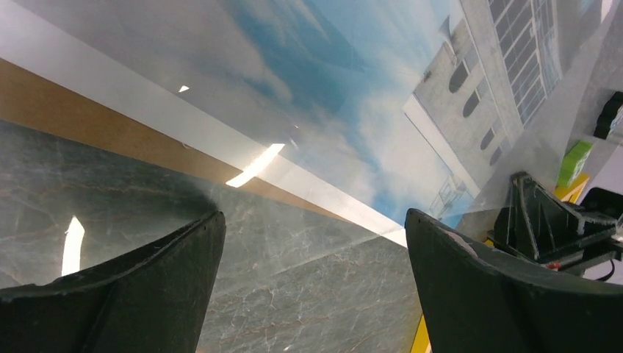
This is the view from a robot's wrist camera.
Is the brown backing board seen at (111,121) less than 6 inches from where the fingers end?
yes
